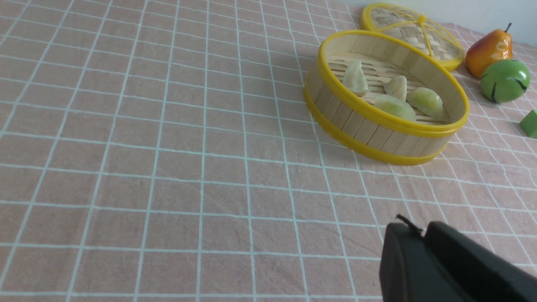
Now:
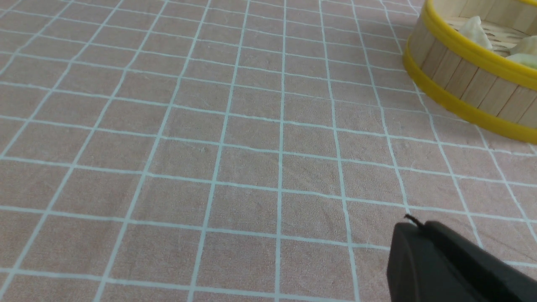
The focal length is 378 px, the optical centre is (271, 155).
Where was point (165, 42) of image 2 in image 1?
[100, 78]
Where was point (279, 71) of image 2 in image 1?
[202, 106]
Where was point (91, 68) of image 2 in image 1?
[35, 108]
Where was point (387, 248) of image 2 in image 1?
[278, 253]
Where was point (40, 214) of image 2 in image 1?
[10, 247]
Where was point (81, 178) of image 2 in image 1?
[40, 213]
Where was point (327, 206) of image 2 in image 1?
[236, 225]
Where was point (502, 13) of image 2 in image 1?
[382, 52]
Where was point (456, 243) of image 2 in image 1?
on the gripper
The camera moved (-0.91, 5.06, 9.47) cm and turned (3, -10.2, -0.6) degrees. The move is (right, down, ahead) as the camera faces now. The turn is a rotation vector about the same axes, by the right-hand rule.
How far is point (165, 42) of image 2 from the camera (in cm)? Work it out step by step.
Same point in image 1: (100, 78)
Lens distortion: small
Corrected for the turn = (100, 78) rotated by (-3, 10.2, 0.6) degrees = (178, 101)
Parallax in y = 101 − 42 = 59 px
Pixels from centre = 101 − 155 = -54 px
Depth = (focal length × move down − pixels from centre × move ahead) / parallax = (378 × 5.06 − (-54) × 9.47) / 59 = (1912.68 − (-511.38)) / 59 = 2424.06 / 59 = 41.1 cm
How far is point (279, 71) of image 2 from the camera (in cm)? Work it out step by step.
Same point in image 1: (202, 106)
Lens distortion: small
Corrected for the turn = (202, 106) rotated by (-3, 10.2, 0.6) degrees = (271, 126)
Parallax in y = 126 − 71 = 55 px
Pixels from centre = 126 − 155 = -29 px
Depth = (focal length × move down − pixels from centre × move ahead) / parallax = (378 × 5.06 − (-29) × 9.47) / 55 = (1912.68 − (-274.63)) / 55 = 2187.31 / 55 = 39.8 cm
